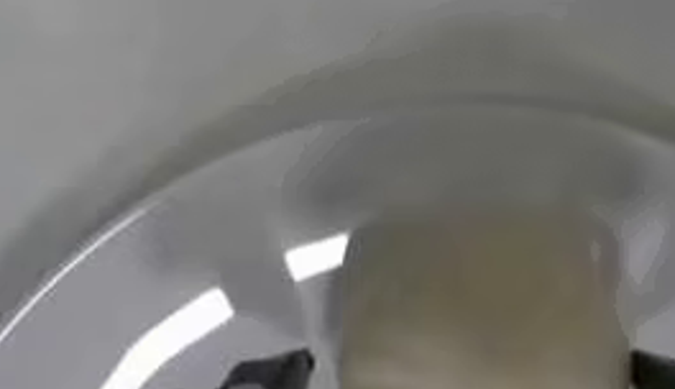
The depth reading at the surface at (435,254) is 238 mm.
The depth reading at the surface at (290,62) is 251 mm.
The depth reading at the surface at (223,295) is 239 mm.
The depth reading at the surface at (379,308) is 239 mm.
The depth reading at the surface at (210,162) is 251 mm.
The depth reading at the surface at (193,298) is 238 mm.
